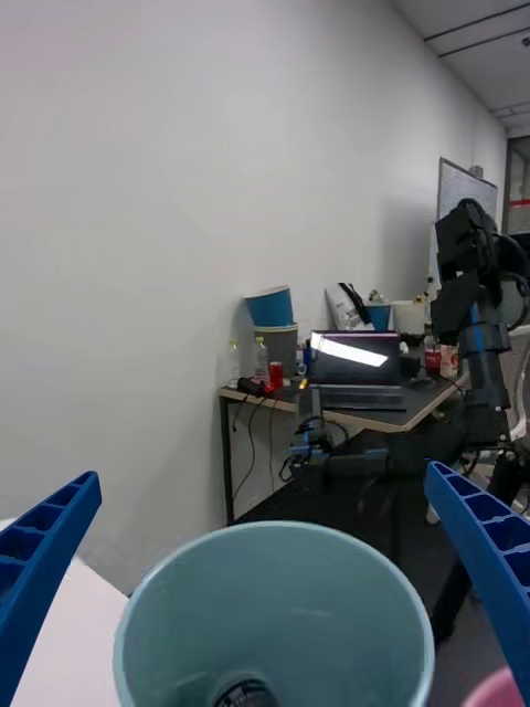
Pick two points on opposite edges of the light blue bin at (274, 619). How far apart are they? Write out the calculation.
Actual size ≈ 16.2 cm
Opposite edges: (124, 614), (426, 614)
Size in pixels = 426 − 124 = 302 px
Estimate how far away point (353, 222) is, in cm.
259.0
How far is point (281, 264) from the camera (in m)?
2.077
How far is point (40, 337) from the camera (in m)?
1.242
